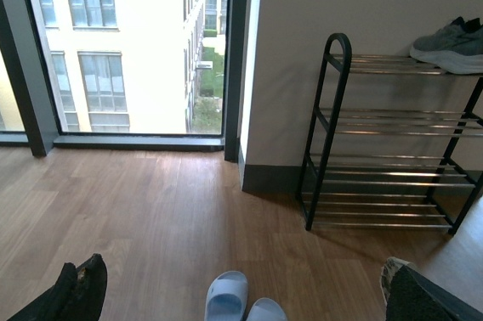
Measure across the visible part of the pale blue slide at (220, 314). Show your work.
True size ≈ 8.1 cm
Opposite edges: (204, 312), (243, 317)
Size in pixels = √((243 − 204)² + (317 − 312)²) = 39 px
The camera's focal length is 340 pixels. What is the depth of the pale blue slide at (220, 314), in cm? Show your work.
Distance from the camera = focal length × true size / size in pixels = 340 × 8.1 / 39 = 70.6 cm
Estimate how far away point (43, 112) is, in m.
1.455
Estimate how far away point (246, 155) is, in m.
1.104
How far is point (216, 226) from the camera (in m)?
1.002
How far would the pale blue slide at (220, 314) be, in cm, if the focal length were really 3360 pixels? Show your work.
Distance from the camera = focal length × true size / size in pixels = 3360 × 8.1 / 39 = 697.8 cm
